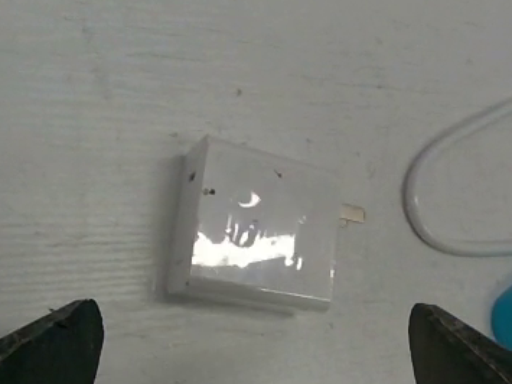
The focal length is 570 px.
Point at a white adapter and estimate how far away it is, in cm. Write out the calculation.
Pixel: (257, 224)
Endpoints: (178, 213), (335, 236)
Size in pixels = √((335 − 178)² + (236 − 213)²) = 159 px
Physical size ≈ 5.8 cm
Distance from the camera = focal length × physical size / size in pixels = 570 × 5.8 / 159 = 20.8 cm
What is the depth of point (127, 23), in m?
0.22
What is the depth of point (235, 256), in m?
0.20
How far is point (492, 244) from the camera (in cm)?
28.2
